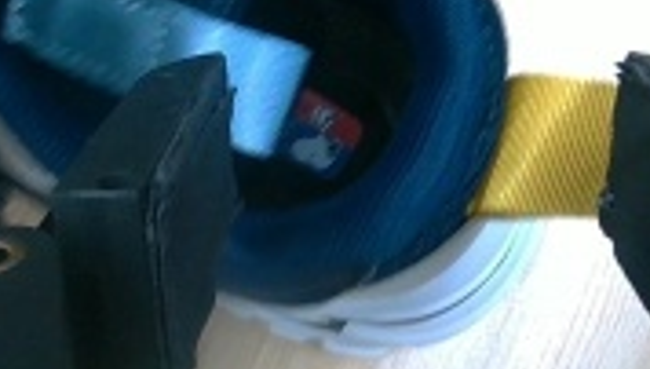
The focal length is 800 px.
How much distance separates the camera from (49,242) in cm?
7.6

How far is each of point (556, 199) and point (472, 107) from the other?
1.8 centimetres

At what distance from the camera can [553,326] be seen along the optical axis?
203 millimetres

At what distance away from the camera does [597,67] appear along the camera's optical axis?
0.688 feet

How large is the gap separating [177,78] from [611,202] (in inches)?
2.34

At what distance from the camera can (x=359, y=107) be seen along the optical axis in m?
0.16

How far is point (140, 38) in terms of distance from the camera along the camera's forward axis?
0.461 ft

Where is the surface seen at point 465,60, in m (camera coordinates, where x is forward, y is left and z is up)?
(0.110, -0.020, 0.018)

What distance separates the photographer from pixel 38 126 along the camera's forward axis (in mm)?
131

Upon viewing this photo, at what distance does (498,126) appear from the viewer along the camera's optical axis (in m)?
0.11

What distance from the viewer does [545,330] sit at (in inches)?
7.99

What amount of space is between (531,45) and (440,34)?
10.5cm

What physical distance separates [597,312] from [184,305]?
14.7cm

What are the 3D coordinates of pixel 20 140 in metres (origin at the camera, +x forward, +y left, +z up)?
(0.129, 0.048, 0.007)

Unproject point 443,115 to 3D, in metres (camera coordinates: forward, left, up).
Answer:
(0.109, -0.017, 0.010)

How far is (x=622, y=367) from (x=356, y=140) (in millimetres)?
100

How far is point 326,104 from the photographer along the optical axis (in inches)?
6.18
